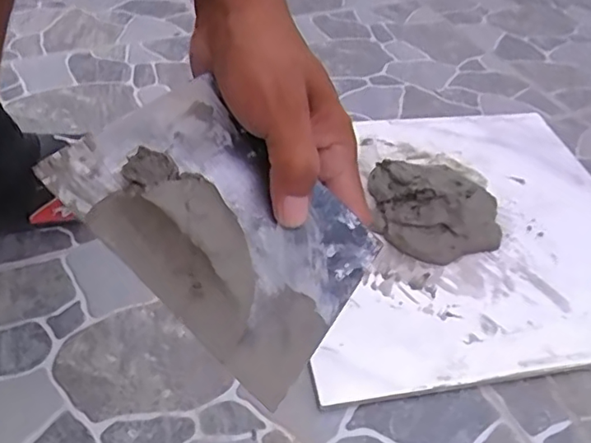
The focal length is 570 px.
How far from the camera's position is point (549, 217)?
638mm

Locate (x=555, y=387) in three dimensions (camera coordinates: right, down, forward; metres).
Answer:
(0.227, 0.145, 0.502)

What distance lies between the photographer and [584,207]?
2.130ft

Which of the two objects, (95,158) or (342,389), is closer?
(95,158)

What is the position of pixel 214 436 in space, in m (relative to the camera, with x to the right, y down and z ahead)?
(-0.063, 0.169, 0.450)

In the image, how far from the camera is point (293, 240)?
266 mm

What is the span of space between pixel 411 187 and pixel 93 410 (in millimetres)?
369

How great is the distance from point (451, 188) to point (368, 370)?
218 millimetres

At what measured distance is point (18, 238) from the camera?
57.5cm

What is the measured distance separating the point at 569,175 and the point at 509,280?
20.8 centimetres

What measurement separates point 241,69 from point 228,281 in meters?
0.093

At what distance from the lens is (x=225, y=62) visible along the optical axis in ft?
0.862

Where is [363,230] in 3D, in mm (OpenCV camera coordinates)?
(33, 5, 275)

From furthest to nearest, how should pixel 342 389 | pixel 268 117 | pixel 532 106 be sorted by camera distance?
pixel 532 106
pixel 342 389
pixel 268 117

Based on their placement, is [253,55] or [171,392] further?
[171,392]

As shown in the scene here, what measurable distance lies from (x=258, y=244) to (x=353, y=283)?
0.048 meters

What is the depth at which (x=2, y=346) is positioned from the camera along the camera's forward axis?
19.48 inches

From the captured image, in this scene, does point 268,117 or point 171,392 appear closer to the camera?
point 268,117

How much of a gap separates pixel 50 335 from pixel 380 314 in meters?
0.296

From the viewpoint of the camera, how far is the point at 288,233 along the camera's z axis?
0.266 m

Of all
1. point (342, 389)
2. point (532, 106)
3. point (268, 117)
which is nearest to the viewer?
point (268, 117)

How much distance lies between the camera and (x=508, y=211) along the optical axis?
632 mm

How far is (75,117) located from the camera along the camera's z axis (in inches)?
28.15
